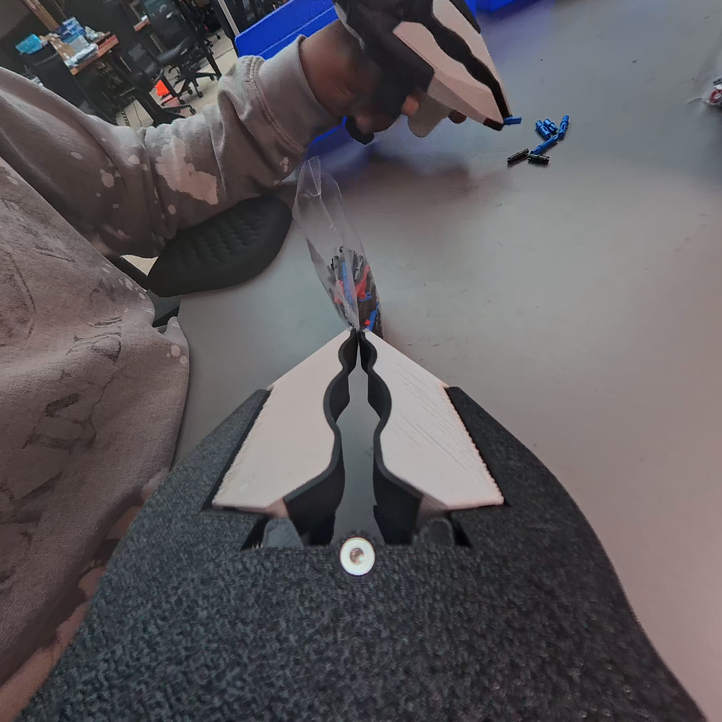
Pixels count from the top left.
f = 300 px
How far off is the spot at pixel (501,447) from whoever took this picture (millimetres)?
77 mm
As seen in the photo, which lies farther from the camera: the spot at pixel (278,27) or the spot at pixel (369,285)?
The spot at pixel (278,27)
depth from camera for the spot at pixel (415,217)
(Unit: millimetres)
265 mm
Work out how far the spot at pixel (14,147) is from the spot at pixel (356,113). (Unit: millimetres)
291 mm
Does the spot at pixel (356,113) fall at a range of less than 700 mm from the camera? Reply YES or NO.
YES
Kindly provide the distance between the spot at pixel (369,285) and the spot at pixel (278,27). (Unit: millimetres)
537 mm
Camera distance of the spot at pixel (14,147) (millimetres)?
248 mm
